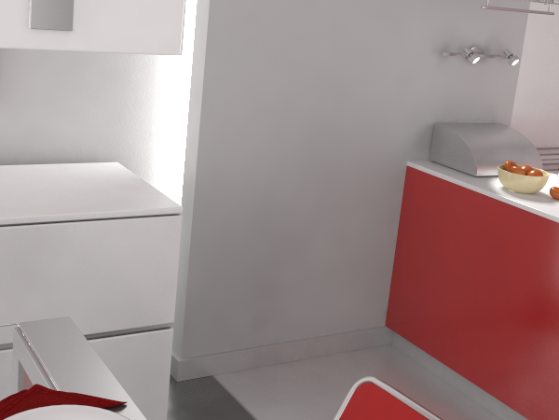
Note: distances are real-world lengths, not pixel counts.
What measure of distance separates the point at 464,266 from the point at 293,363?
2.79ft

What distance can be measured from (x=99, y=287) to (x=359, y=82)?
57.5 inches

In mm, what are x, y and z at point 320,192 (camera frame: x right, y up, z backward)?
(175, 74, -3497)

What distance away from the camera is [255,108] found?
3216mm

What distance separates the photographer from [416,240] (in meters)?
3.67

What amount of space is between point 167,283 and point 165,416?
483 millimetres

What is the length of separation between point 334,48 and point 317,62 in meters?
0.10

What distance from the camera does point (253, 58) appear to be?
315 centimetres

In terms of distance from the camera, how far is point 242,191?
3.30m

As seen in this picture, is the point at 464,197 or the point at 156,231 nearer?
the point at 156,231

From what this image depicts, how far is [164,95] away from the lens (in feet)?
10.6

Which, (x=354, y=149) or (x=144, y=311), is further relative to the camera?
(x=354, y=149)

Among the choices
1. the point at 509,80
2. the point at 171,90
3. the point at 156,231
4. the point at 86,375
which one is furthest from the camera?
the point at 509,80

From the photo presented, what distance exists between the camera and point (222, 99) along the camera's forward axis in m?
3.13

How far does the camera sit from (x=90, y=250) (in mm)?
2519

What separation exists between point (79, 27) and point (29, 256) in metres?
2.14

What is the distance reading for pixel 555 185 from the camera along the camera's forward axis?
3.52 m

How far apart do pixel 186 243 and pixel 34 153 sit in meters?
0.68

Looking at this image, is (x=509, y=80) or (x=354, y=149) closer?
(x=354, y=149)

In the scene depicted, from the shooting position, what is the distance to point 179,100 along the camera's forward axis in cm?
327

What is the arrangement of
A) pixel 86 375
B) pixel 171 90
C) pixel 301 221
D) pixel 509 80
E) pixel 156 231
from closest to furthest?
pixel 86 375 < pixel 156 231 < pixel 171 90 < pixel 301 221 < pixel 509 80

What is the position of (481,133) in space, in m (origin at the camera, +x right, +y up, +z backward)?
(0.89, 0.34, -3.66)

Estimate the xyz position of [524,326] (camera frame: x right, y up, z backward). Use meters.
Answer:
(0.93, -0.44, -3.17)
